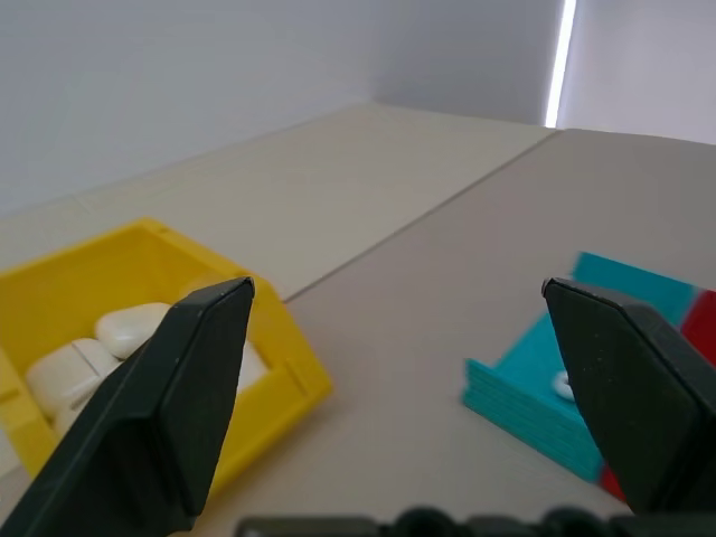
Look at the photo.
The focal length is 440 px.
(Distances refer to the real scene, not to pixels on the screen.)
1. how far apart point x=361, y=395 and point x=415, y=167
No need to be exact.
0.37 meters
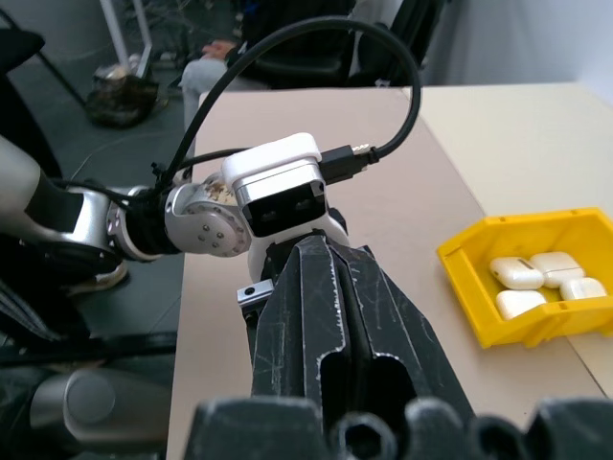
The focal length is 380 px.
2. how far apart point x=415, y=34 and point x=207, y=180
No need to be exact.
0.94 meters
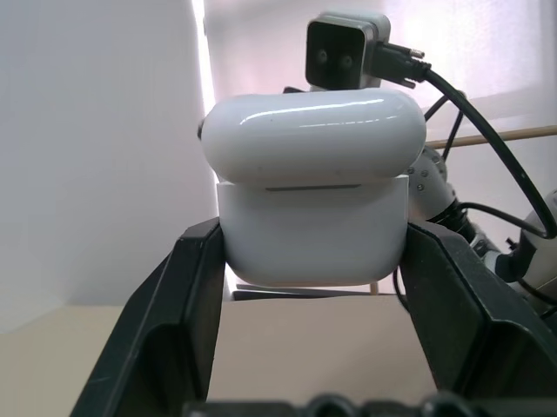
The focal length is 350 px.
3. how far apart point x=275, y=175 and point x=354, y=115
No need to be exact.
0.02 meters
